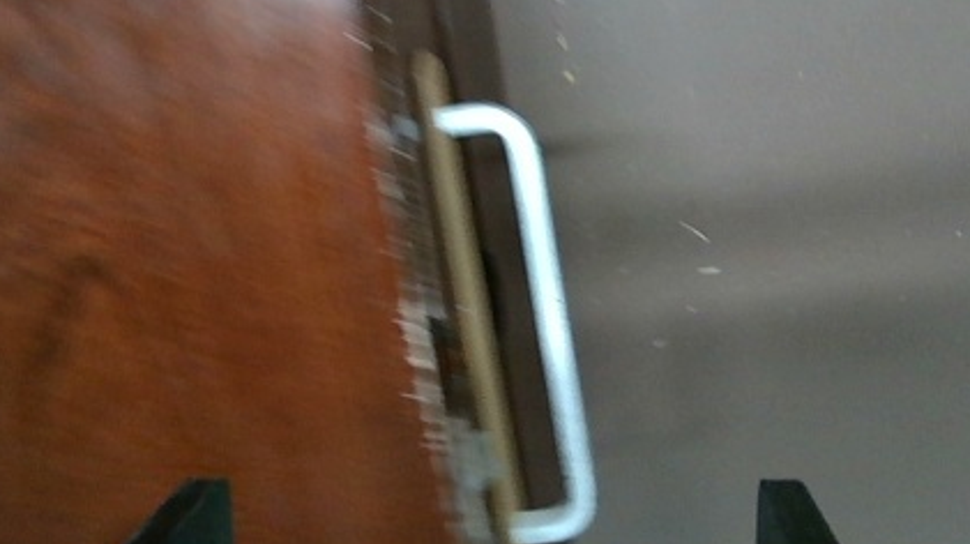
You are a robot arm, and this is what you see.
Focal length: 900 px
Prompt: Give the two-axis move, ignoring depth, that centers the gripper on the white handle at [471, 118].
A: left by 1.8 centimetres and down by 6.8 centimetres
B: left by 1.8 centimetres and up by 6.8 centimetres
Response: B

Prompt: After going 20 centimetres forward, am I still short of the white handle at [471, 118]?
A: Yes
B: No
Response: B

